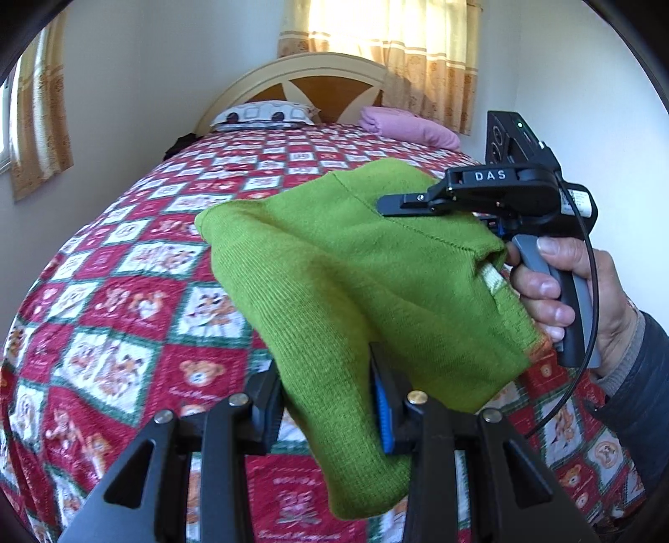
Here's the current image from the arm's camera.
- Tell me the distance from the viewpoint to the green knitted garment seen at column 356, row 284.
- 13.3 cm
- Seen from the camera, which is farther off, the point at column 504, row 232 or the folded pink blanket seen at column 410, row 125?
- The folded pink blanket seen at column 410, row 125
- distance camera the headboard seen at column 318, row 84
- 130.0 cm
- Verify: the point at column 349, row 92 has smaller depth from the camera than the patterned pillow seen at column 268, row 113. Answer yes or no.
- No
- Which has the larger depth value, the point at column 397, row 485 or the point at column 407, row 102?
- The point at column 407, row 102
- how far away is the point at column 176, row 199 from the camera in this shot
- 44.8 cm
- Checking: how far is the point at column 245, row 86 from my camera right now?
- 124.9 cm
